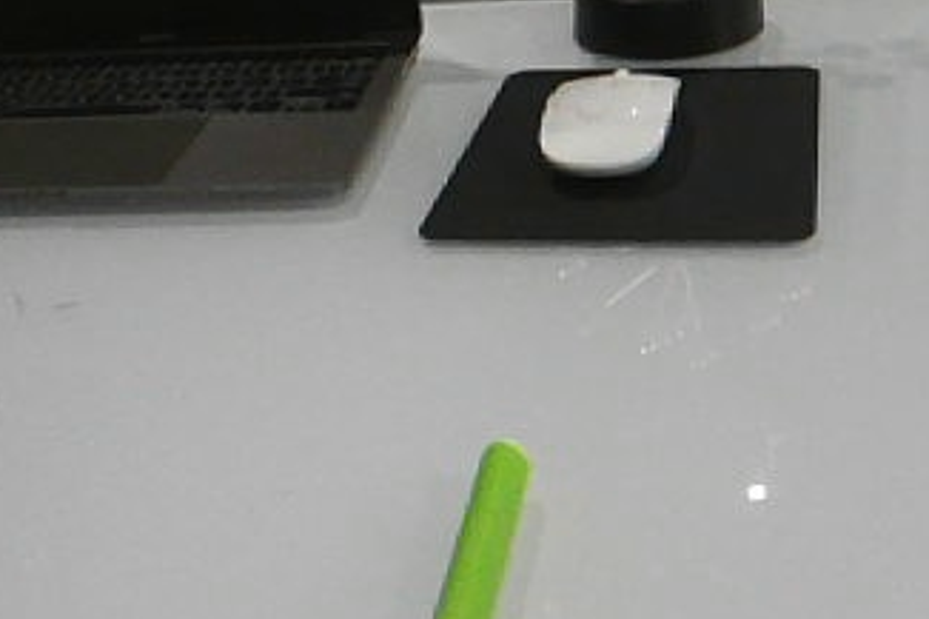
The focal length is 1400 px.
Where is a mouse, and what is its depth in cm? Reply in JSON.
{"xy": [602, 118], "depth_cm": 62.8}
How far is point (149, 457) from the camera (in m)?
0.457
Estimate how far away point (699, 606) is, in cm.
37.6
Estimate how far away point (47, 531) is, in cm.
42.5
